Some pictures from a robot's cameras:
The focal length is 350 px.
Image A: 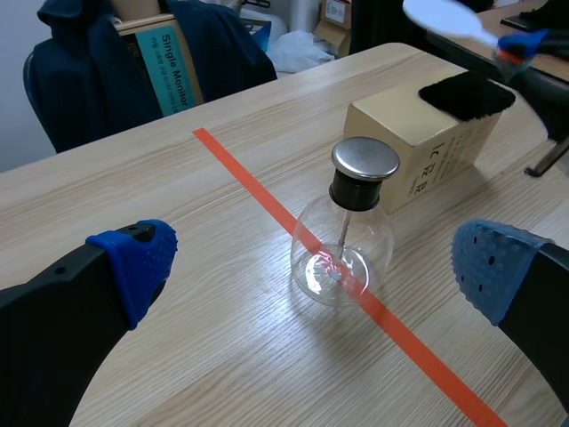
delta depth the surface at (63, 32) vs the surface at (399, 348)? 22.4 centimetres
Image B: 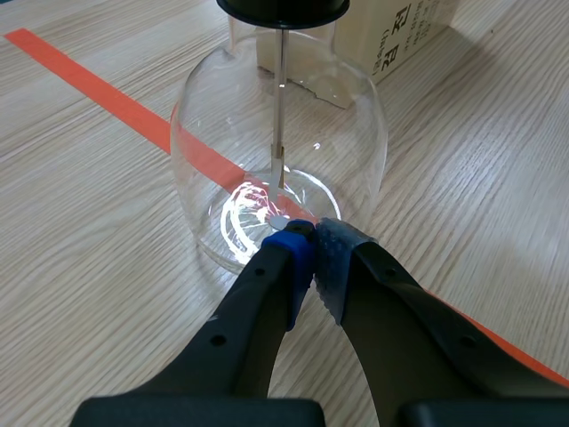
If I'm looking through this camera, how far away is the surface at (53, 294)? 16.8 centimetres
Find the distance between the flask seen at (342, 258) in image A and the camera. 29.9 centimetres
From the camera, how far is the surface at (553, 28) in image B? 33.0 centimetres
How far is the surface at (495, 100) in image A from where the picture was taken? 39.0 centimetres
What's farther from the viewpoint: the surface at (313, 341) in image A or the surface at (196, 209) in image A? the surface at (196, 209) in image A
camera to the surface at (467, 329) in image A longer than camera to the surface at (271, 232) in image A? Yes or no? no
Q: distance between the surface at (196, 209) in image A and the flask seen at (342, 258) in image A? 20.2 centimetres
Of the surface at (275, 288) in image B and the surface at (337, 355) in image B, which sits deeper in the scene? the surface at (337, 355) in image B
